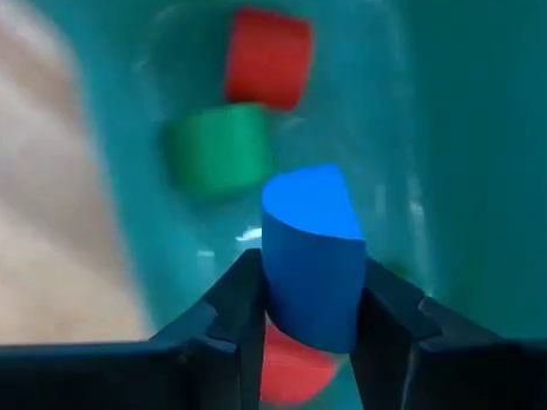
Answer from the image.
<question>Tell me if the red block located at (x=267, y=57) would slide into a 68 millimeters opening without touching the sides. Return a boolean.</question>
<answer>true</answer>
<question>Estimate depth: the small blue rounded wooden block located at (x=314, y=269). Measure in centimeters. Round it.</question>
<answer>8</answer>
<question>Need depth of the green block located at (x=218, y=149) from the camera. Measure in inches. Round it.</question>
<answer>6</answer>
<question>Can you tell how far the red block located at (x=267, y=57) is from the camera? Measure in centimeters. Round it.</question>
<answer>15</answer>
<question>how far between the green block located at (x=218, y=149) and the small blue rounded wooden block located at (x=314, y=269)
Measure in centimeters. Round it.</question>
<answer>9</answer>
